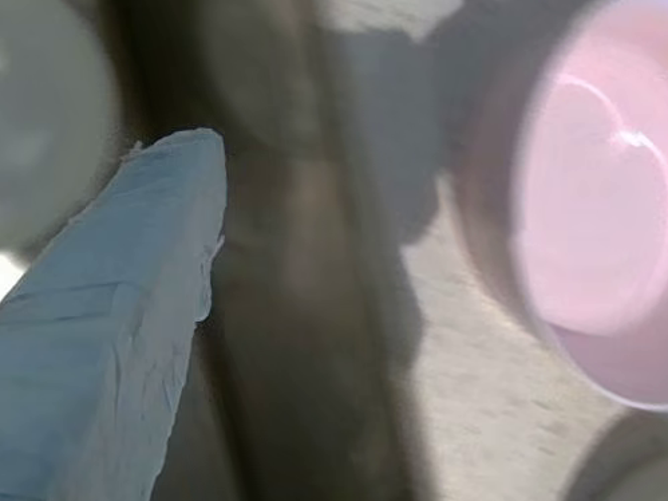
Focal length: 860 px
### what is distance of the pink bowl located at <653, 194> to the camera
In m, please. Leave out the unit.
0.294

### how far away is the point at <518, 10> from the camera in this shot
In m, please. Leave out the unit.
0.266

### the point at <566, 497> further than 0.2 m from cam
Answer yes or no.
Yes

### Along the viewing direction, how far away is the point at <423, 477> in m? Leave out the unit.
0.267

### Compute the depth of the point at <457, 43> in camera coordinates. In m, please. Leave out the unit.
0.260

